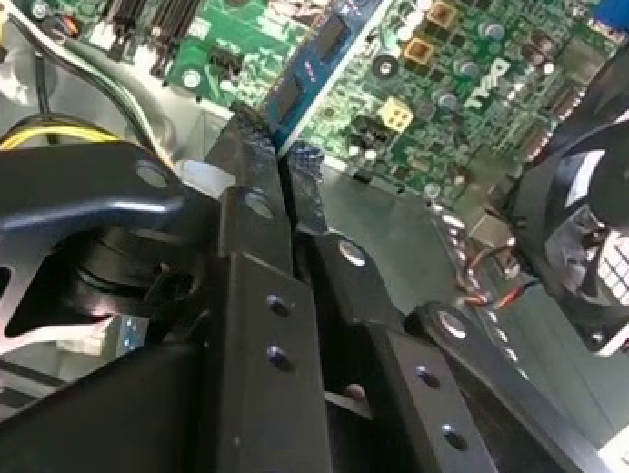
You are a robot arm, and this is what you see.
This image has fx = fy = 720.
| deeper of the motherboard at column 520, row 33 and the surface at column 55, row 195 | the motherboard at column 520, row 33 |
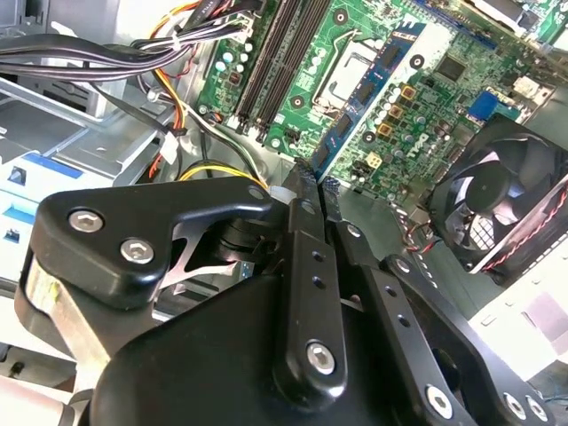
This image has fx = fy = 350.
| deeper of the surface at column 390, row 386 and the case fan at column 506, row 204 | the case fan at column 506, row 204 |
